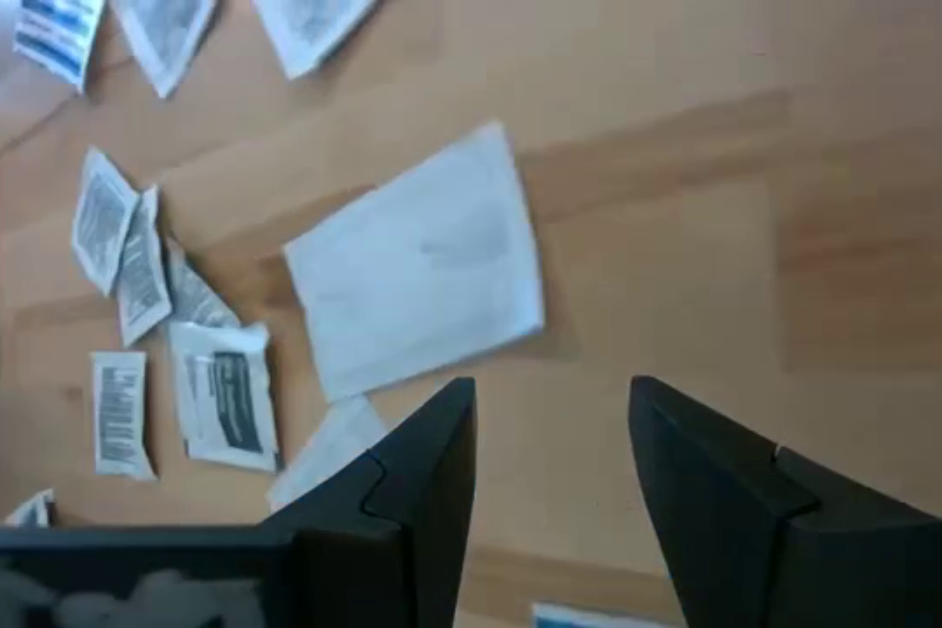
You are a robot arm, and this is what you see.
Question: How far does the camera sit from the white square packet at (421,259)?
Answer: 5.9 inches

Question: What's the minimum gripper opening that fits around the white square packet at (421,259)?
Answer: 2.0 inches

